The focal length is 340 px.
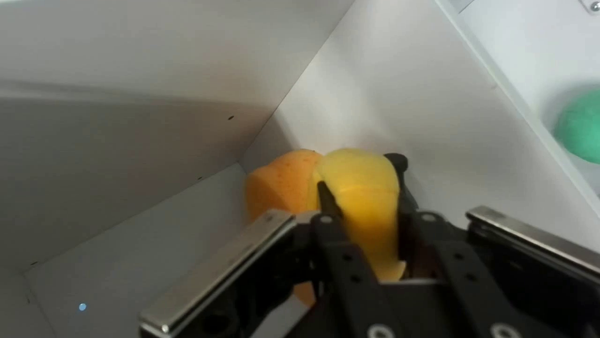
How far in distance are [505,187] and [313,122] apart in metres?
0.136

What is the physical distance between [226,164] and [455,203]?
22.6 cm

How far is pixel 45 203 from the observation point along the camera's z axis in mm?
205

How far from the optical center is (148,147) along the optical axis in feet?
0.714

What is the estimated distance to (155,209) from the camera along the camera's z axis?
0.325 m

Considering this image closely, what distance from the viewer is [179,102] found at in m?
0.194

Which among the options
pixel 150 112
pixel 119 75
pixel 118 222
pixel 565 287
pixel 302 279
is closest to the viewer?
pixel 565 287

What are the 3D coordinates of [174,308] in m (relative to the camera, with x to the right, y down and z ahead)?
(-0.031, 0.034, 0.084)

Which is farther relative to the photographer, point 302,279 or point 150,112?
point 150,112

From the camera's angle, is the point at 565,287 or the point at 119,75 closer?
the point at 565,287

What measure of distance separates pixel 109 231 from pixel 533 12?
0.441 m

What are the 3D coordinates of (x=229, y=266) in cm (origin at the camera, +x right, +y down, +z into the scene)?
(-2.0, 2.8, 9.9)

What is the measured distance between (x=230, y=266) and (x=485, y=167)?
139mm

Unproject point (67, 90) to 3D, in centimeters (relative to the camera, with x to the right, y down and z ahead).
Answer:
(-9.3, -3.1, 13.9)

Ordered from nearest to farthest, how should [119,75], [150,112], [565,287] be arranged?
[565,287], [119,75], [150,112]

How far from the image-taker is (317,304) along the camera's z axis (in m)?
0.089

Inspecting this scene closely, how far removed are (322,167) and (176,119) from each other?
99 millimetres

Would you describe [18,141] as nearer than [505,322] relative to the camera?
No

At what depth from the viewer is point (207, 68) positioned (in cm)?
18.2

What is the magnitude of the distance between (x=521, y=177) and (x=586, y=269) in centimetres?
7.3

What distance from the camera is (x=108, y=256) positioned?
0.298 meters

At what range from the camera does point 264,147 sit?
1.072 feet

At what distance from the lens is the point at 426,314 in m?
0.084
